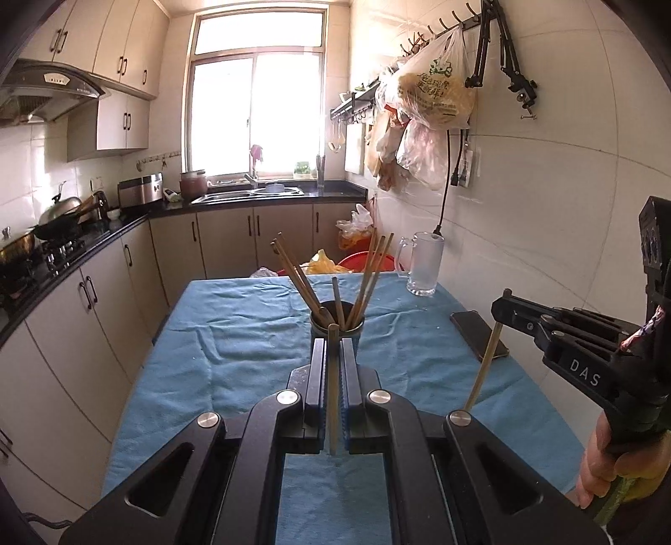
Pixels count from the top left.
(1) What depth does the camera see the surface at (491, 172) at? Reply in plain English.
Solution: The estimated depth of the surface at (491, 172) from the camera is 56.5 cm.
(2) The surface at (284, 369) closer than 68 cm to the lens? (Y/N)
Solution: Y.
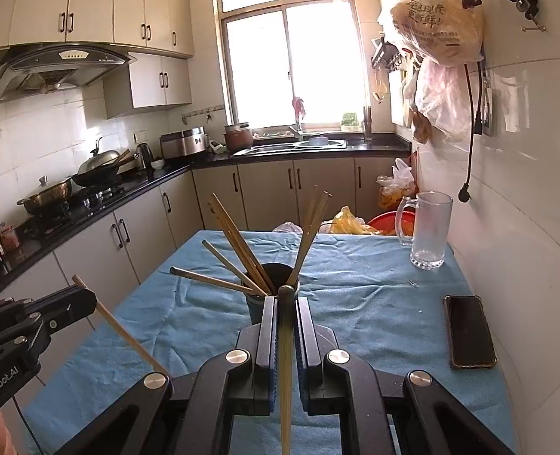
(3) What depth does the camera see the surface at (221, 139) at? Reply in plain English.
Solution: The estimated depth of the surface at (221, 139) from the camera is 216.8 cm.
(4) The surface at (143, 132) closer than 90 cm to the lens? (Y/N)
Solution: N.
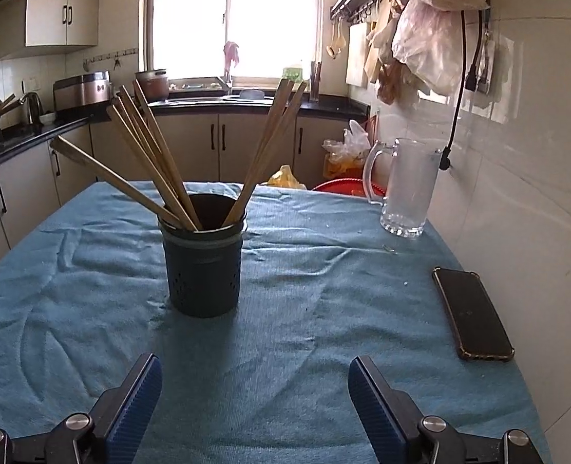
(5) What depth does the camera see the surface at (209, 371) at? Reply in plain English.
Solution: The estimated depth of the surface at (209, 371) from the camera is 24.1 cm.
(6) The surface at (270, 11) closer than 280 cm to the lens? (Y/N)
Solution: Y.
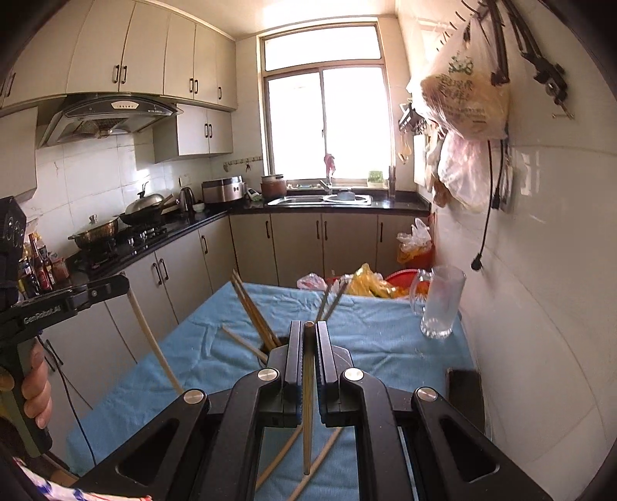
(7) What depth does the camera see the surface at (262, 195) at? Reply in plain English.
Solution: The estimated depth of the surface at (262, 195) from the camera is 198.6 cm.
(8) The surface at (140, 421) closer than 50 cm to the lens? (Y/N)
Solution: Y.
